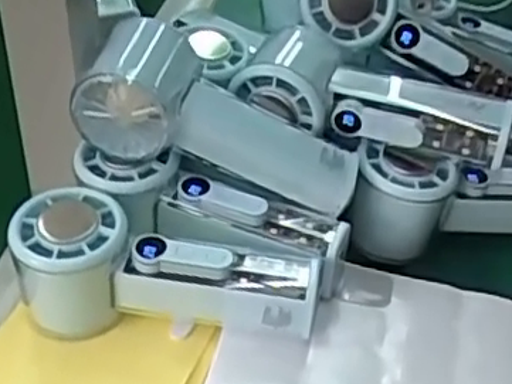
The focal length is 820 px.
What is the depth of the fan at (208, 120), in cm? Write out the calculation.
Opposite edges: (99, 54), (338, 216)
Real size ≈ 15.8 cm
Size in pixels = √((338 − 99)² + (216 − 54)²) = 289 px
Depth = focal length × real size / size in pixels = 820 × 15.8 / 289 = 44.8 cm
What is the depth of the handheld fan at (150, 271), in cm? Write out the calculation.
Opposite edges: (13, 261), (320, 261)
Real size ≈ 15.6 cm
Size in pixels = 320 − 13 = 307 px
Depth = focal length × real size / size in pixels = 820 × 15.6 / 307 = 41.7 cm
